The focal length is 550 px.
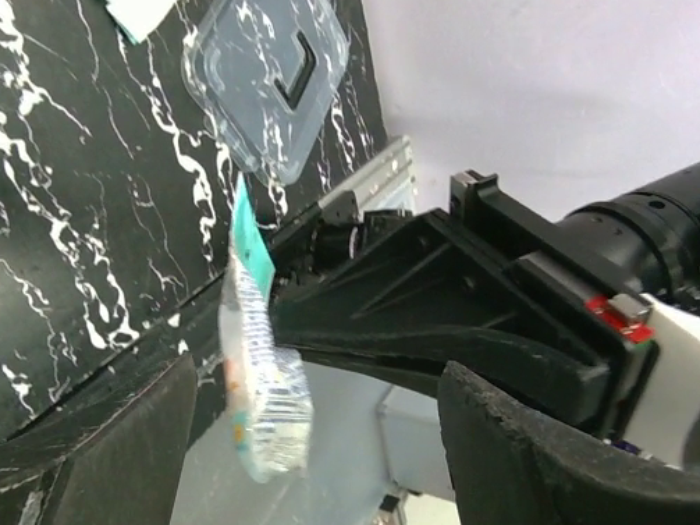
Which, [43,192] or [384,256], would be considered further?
[43,192]

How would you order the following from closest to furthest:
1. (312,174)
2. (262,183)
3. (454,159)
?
(262,183) < (312,174) < (454,159)

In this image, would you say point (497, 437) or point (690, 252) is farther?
point (690, 252)

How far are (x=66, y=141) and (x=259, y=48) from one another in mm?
244

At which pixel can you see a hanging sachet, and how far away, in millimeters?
(258,372), 168 millimeters

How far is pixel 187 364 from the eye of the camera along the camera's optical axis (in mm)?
136

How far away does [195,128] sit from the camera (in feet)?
1.566

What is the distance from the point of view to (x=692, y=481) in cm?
6.7

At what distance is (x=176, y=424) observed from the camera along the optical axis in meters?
0.126

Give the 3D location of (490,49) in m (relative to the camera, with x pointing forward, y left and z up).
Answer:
(0.727, -0.181, 0.274)

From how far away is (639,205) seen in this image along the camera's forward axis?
216mm

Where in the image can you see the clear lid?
(266, 66)

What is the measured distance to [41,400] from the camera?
0.359 m

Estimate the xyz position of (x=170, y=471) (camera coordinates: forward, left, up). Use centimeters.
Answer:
(12.2, 4.2, -4.8)

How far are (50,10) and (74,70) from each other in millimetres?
38

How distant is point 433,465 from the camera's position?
2.661 feet

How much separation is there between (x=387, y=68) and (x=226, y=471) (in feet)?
1.882

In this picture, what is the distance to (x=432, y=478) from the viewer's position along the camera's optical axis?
0.826 metres

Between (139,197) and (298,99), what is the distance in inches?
9.73
